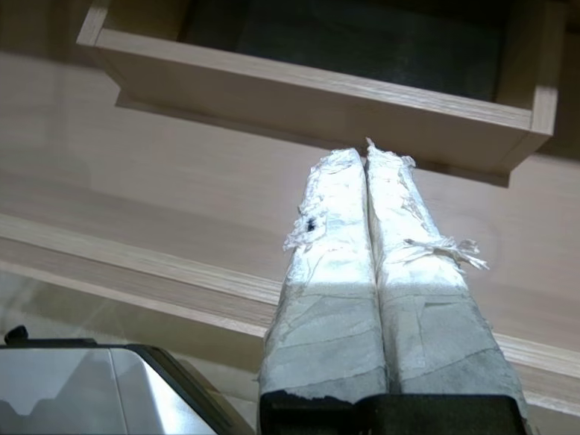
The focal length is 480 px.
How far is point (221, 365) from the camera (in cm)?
66.2
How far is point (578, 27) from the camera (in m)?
0.522
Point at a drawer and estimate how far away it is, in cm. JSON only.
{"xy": [323, 48], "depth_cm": 54.1}
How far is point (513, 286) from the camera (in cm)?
46.7
